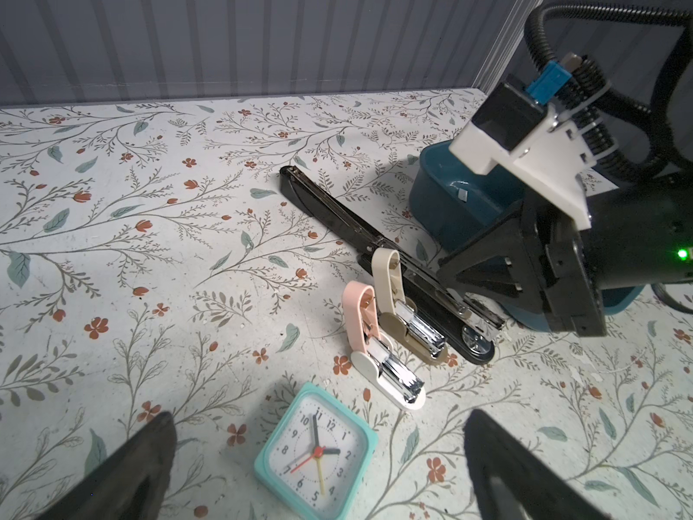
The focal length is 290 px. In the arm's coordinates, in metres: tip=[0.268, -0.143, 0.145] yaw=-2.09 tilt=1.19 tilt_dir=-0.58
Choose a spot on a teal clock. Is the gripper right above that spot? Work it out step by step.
Teal clock: pixel (314, 457)
Spot straight below the gripper: (288, 477)
Error right in the image ≈ 0.015 m
Error up in the image ≈ 0.010 m
Image right, in the arm's axes = (cos(yaw), sin(yaw)) = (cos(-2.09), sin(-2.09)) = (-0.496, -0.868)
Image up, in the arm's axes = (-sin(yaw), cos(yaw)) = (0.868, -0.496)
Move = error right * image right + error up * image up = 0.015 * (-0.496, -0.868) + 0.010 * (0.868, -0.496) = (0.001, -0.018) m
Target = tip + move = (0.268, -0.143) + (0.001, -0.018) = (0.269, -0.161) m
Distance to move = sqrt(0.001^2 + (-0.018)^2) = 0.018 m
Lined up (within 0.02 m)? 0.018 < 0.02, so yes
